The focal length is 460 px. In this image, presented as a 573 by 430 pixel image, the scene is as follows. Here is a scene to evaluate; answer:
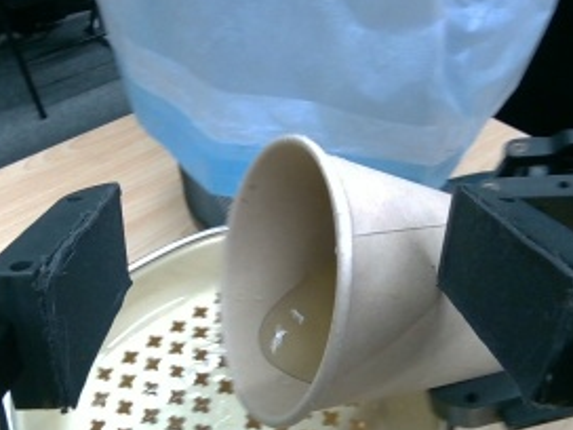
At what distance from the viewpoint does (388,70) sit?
0.680 ft

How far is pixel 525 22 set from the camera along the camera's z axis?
0.230 m

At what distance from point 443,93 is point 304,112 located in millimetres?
66

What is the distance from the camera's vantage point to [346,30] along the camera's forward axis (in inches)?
7.76

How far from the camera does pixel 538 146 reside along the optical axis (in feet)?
0.596

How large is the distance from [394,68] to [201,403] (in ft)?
0.545

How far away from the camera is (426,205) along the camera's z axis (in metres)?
0.119

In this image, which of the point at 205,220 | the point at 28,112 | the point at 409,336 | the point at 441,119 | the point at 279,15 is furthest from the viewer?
the point at 28,112

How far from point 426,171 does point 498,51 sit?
65 millimetres

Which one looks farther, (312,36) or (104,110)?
(104,110)

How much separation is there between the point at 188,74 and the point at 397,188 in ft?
0.424

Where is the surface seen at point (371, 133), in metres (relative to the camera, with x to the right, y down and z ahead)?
(0.040, -0.039, 0.223)

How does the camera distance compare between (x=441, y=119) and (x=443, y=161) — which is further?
(x=443, y=161)

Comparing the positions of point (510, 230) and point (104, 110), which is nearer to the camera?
point (510, 230)

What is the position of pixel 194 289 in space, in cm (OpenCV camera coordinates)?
(-4.4, 3.6, 21.6)

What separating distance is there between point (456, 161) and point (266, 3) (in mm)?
138

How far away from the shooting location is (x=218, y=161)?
0.710ft

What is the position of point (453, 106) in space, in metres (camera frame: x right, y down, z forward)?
(0.080, -0.052, 0.226)

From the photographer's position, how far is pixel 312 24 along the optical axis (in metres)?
0.194

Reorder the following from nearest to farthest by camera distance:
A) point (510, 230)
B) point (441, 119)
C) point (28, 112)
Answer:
point (510, 230)
point (441, 119)
point (28, 112)

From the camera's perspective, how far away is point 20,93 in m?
1.646

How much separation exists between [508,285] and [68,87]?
1899 mm

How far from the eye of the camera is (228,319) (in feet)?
0.512
